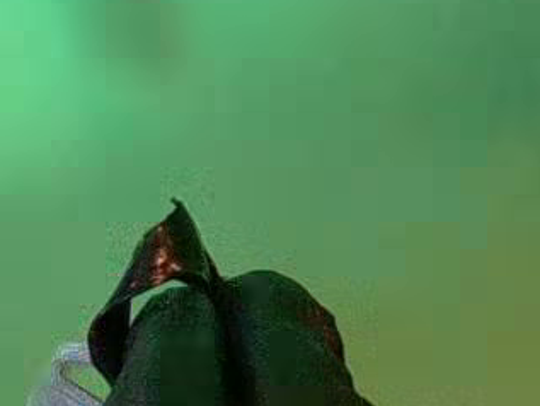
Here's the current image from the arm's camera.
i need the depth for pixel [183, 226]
10.2 cm
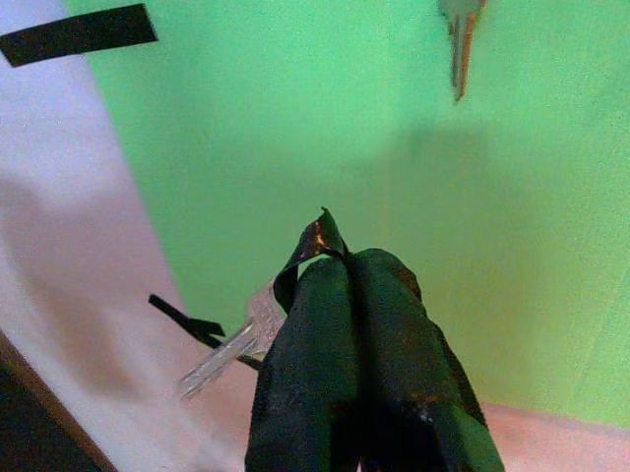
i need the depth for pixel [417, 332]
6.3 cm
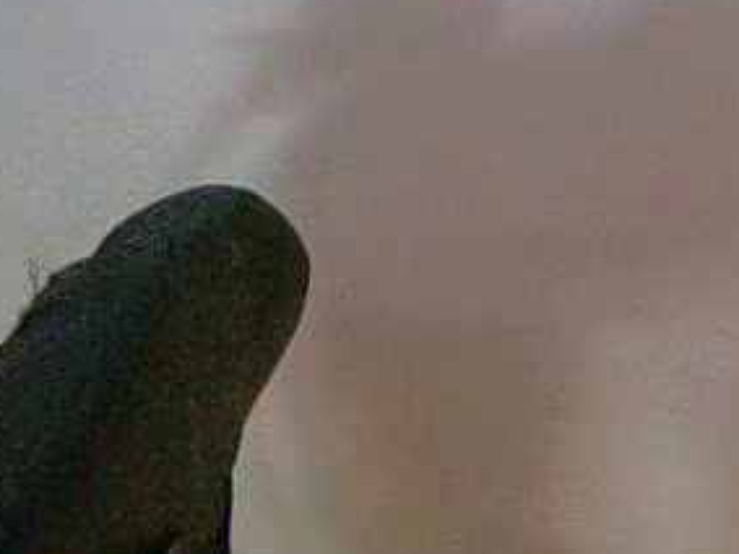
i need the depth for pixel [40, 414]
7.0 cm
